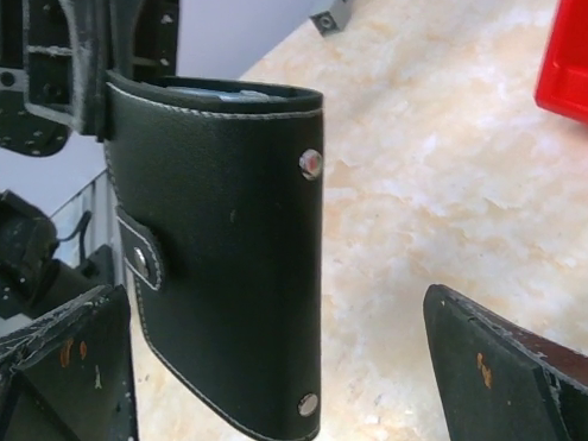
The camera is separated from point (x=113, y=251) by 59.7 cm.
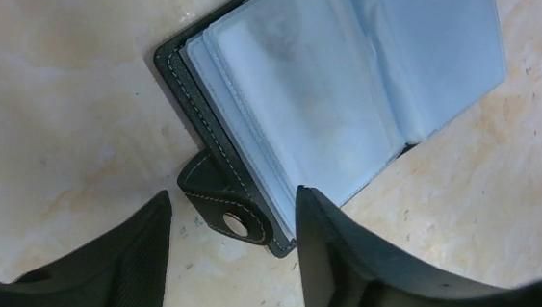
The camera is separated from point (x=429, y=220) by 23.6 cm.
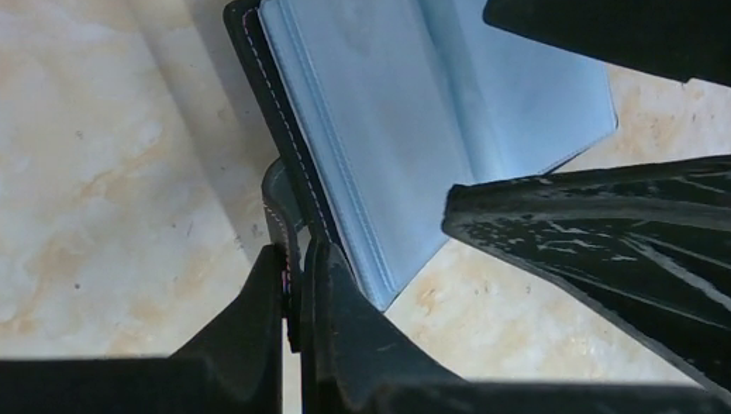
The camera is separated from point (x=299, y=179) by 16.3 cm.
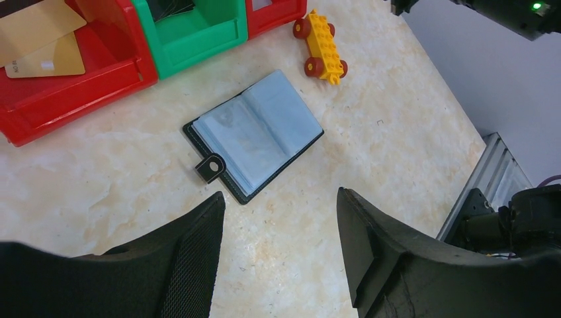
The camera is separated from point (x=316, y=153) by 37.7 cm.
